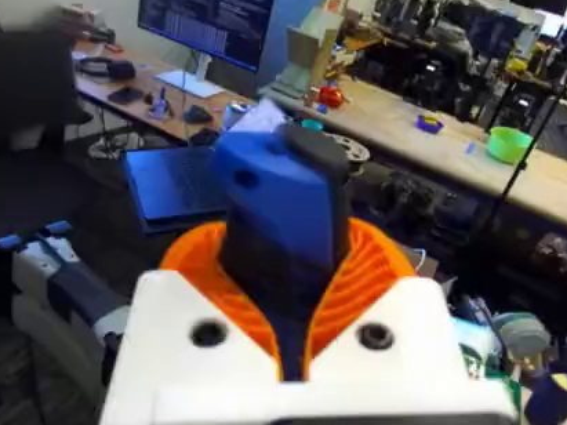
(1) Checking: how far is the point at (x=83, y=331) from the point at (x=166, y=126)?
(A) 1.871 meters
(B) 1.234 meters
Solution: B
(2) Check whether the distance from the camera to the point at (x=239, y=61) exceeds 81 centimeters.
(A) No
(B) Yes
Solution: B
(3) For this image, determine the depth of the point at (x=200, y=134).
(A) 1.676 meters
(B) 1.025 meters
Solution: A
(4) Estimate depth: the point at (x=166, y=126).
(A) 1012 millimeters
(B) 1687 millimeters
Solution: B
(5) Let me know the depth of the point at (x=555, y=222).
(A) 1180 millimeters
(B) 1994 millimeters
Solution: B
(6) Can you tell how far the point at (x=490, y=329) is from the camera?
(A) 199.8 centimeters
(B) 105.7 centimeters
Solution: B
